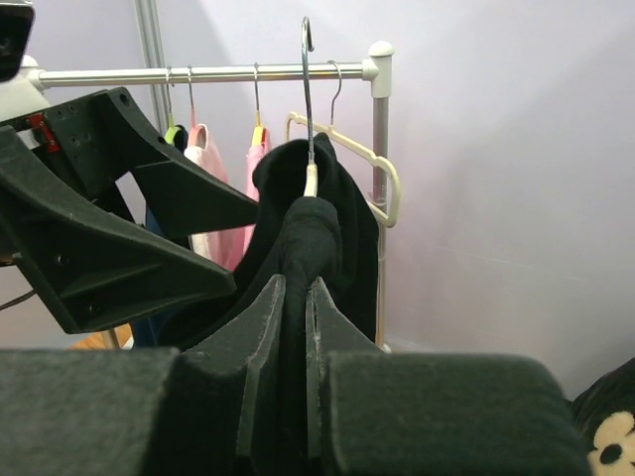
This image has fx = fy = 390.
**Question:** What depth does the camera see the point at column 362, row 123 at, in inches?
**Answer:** 27.8

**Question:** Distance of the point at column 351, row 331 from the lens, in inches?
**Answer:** 3.6

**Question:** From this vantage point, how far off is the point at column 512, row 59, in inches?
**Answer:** 21.7

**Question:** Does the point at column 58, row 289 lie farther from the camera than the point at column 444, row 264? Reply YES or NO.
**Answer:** NO

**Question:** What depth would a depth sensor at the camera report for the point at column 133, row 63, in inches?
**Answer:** 34.3

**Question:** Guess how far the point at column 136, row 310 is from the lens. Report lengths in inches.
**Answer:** 7.5

